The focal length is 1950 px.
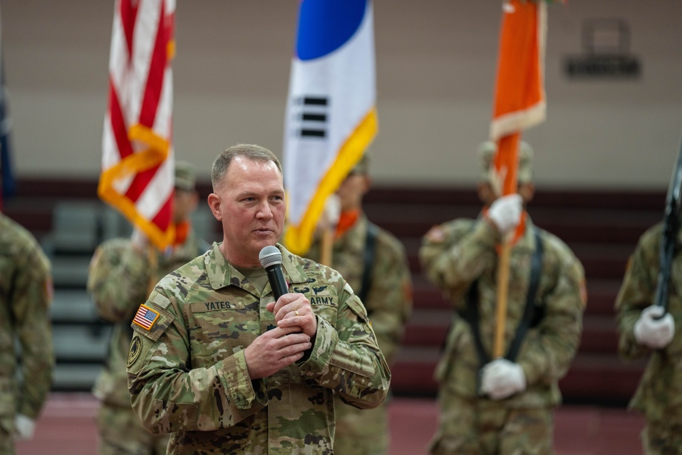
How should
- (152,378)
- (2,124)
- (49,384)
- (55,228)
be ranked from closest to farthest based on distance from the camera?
(152,378) → (49,384) → (2,124) → (55,228)

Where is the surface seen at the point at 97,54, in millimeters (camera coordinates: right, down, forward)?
(-2551, -1805, 20391)

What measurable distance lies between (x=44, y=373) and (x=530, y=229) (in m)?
2.52

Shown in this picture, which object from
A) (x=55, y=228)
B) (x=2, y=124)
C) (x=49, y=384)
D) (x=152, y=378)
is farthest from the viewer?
(x=55, y=228)

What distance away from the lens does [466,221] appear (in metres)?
10.2

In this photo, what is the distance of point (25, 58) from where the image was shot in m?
20.4

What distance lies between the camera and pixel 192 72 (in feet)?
67.4

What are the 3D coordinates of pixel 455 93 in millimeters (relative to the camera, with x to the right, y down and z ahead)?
(1215, -1413, 20609)

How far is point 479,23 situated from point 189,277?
1591 cm

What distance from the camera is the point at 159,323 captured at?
15.3 ft

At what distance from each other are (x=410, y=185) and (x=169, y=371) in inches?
643

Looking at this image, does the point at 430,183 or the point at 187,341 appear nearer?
the point at 187,341

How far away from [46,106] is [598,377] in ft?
22.8

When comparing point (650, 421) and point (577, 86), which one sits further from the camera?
point (577, 86)

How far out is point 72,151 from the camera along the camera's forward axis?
2072 centimetres

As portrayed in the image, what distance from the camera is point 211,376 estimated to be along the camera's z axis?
14.8 ft

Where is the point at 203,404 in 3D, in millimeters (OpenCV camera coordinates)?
(-316, 407, 4488)

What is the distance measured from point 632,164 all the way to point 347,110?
11.7 meters

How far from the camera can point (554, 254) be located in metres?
9.35

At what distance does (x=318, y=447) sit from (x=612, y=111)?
53.0 feet

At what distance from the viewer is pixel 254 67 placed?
20641mm

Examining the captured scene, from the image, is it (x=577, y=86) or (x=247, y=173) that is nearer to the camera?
(x=247, y=173)

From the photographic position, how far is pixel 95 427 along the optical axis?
14.8 metres
